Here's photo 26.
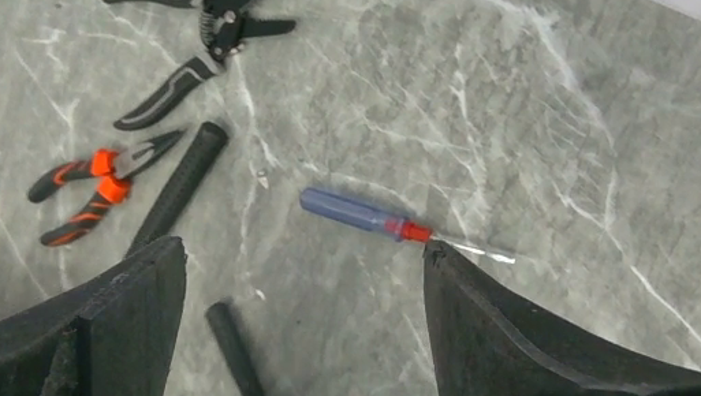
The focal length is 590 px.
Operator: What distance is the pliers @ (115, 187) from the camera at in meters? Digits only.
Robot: 0.425
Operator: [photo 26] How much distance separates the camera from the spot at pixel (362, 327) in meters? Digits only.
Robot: 0.360
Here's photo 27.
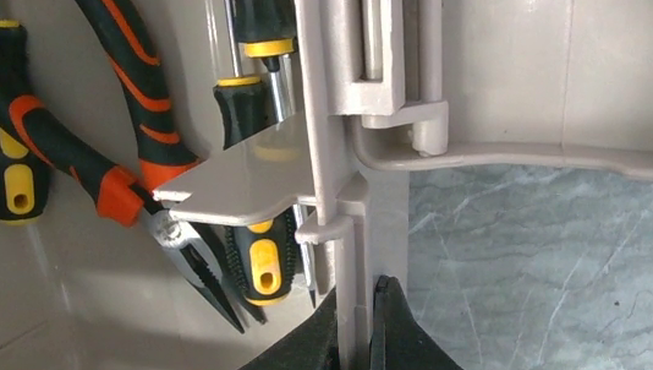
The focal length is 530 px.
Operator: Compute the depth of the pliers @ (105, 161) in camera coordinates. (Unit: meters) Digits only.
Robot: 0.214
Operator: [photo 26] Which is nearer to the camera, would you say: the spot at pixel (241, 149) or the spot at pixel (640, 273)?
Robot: spot at pixel (640, 273)
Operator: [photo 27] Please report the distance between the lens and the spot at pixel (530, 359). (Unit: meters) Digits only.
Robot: 0.203
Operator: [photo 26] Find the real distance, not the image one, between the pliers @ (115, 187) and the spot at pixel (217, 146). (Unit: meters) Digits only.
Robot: 0.091
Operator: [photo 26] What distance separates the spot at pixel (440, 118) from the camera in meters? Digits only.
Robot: 0.341
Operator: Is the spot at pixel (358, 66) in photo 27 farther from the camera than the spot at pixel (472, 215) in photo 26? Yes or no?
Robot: no
